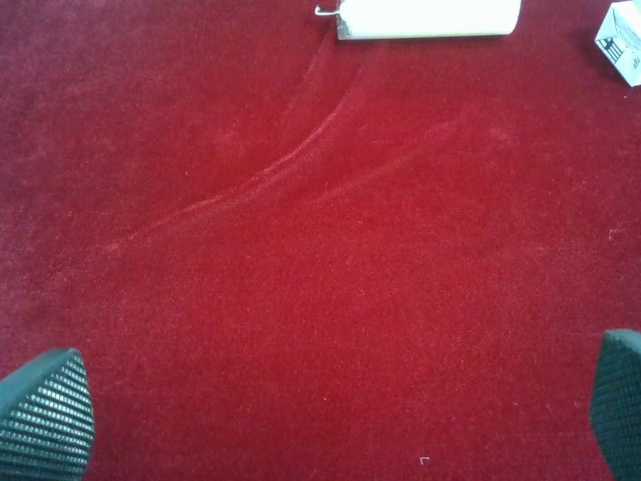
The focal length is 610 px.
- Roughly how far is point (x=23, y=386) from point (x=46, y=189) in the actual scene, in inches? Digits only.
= 15.1
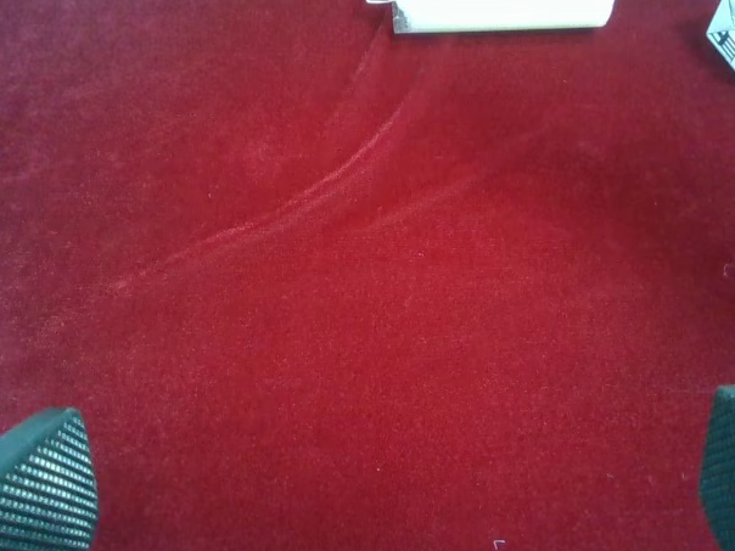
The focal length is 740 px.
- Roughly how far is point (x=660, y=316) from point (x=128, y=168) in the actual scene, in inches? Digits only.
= 13.1
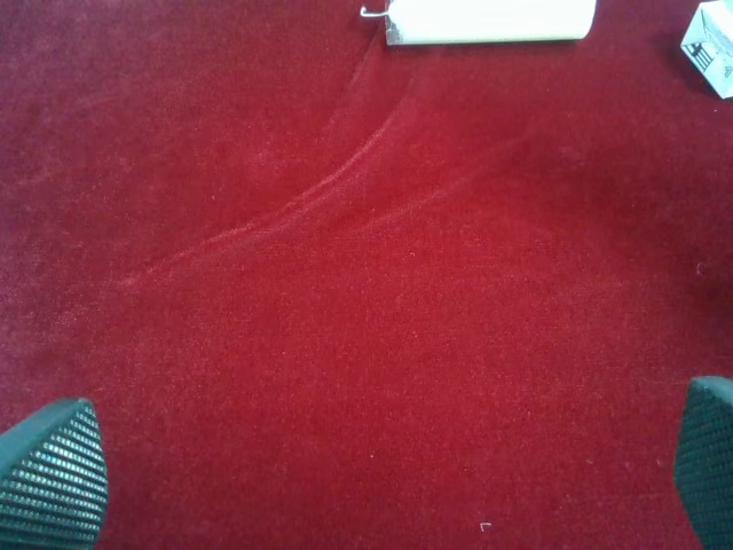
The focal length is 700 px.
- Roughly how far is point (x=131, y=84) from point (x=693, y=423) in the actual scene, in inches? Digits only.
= 19.2
